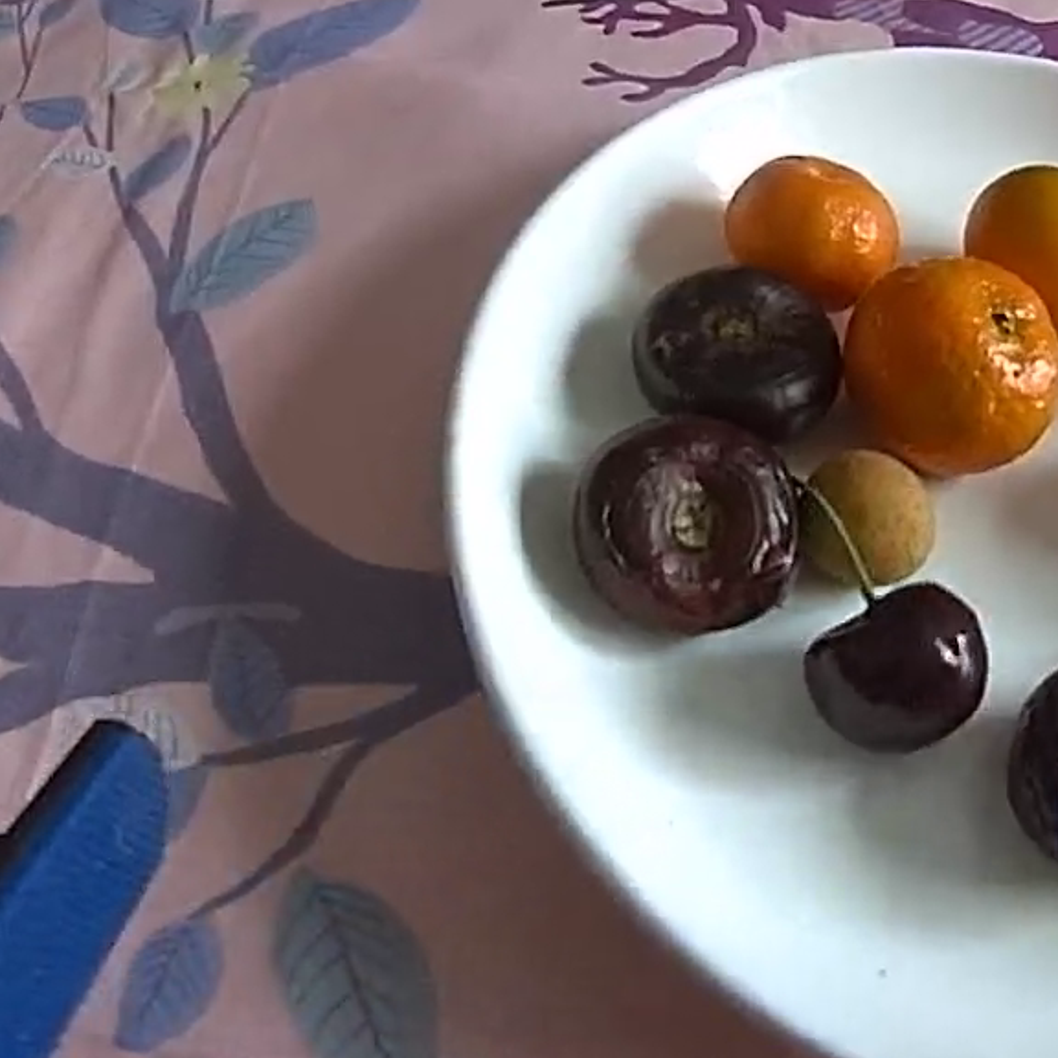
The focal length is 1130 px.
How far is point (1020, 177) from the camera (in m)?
0.239
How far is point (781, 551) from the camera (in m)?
0.191
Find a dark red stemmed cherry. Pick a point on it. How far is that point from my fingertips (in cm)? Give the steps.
Where the fingertips would meet: at (608, 700), depth ≈ 13.1 cm
Dark red stemmed cherry: at (897, 671), depth ≈ 17.4 cm
Forward = object depth - fingertip depth = 17.4 - 13.1 = 4.3 cm
Right of the fingertips ≈ 4.6 cm
Down from the fingertips ≈ 0.8 cm
Distance = √(forward² + right² + down²) = √(4.3² + 4.6² + 0.8²) = 6.3 cm
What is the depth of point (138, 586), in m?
0.212
